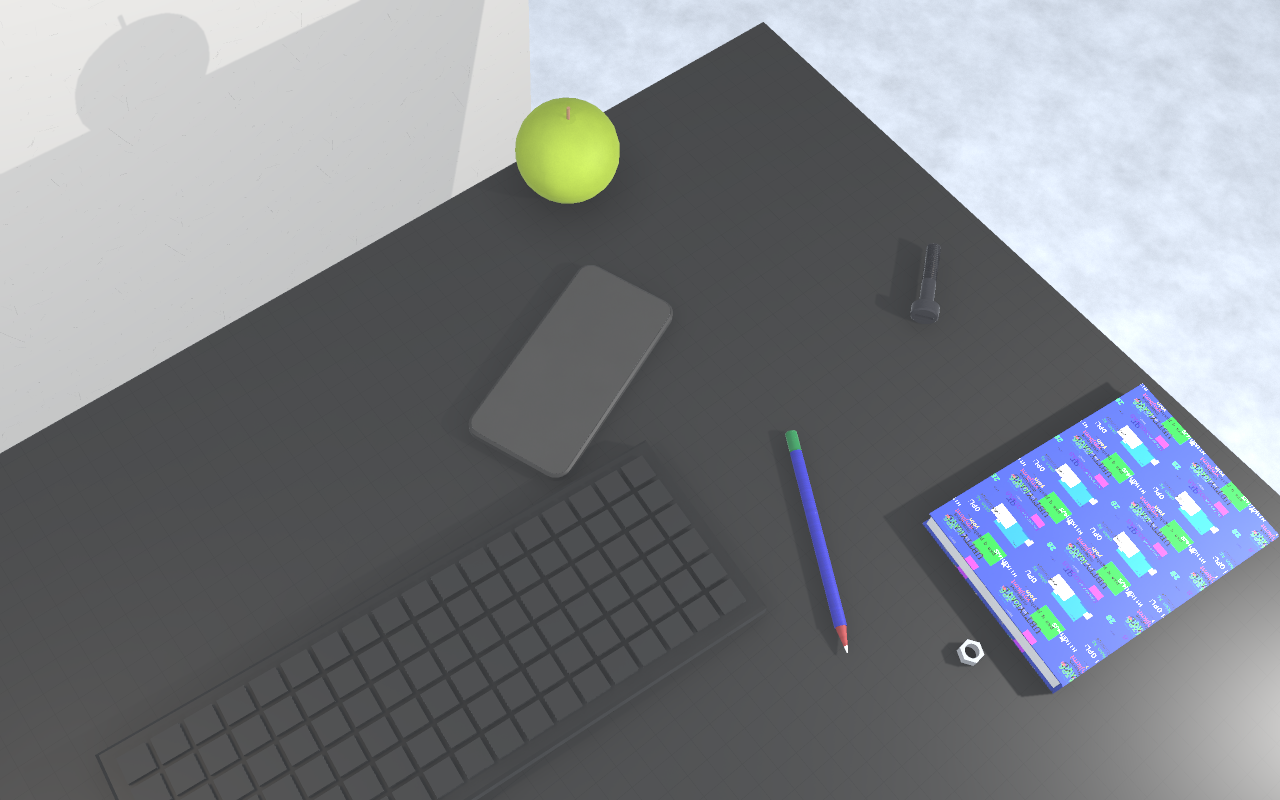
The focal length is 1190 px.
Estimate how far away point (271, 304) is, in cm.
79.4
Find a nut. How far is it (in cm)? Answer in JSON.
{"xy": [975, 647], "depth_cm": 71.0}
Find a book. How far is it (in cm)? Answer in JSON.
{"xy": [1098, 535], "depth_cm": 73.6}
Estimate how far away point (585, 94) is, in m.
1.686
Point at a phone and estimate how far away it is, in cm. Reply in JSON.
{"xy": [571, 372], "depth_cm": 77.5}
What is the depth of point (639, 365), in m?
0.782
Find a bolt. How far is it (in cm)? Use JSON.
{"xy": [926, 302], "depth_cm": 80.6}
